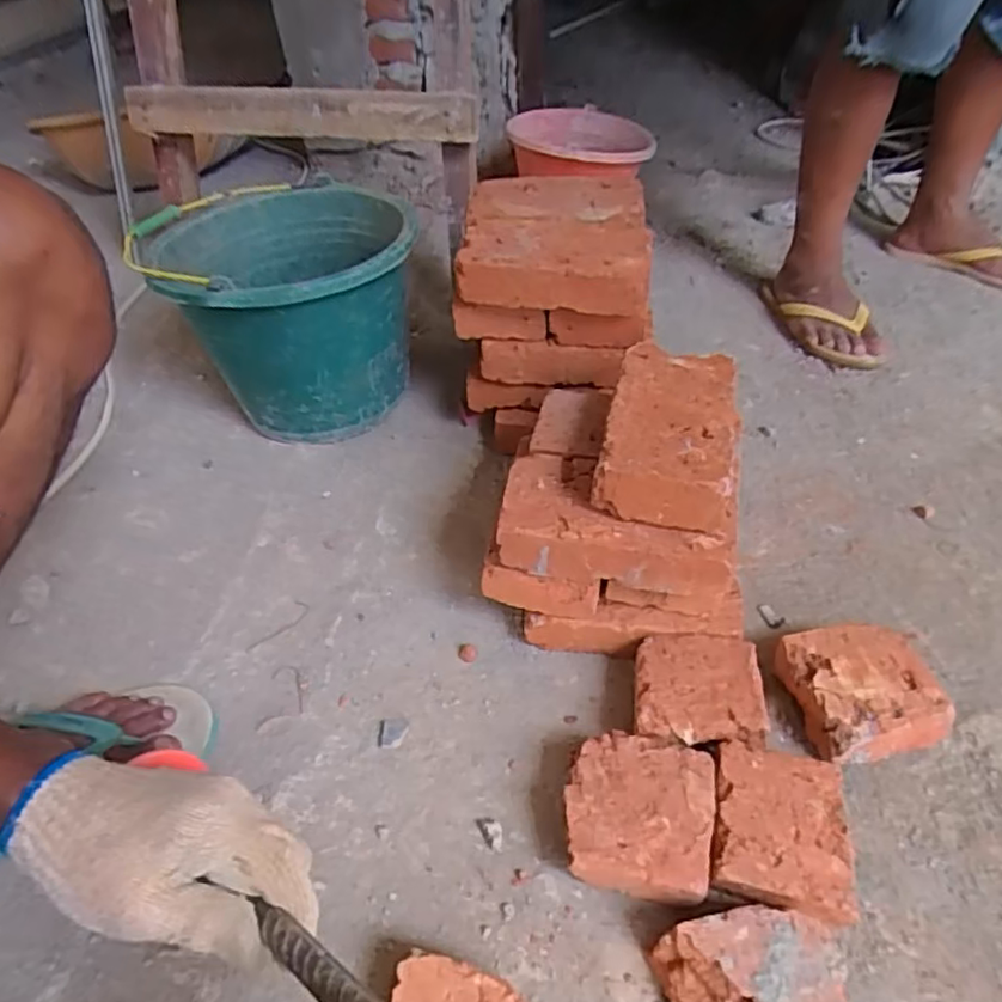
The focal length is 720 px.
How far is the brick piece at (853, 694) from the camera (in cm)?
62.4
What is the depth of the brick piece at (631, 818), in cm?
55.3
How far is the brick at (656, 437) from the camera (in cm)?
63.7
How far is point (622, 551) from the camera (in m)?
0.609
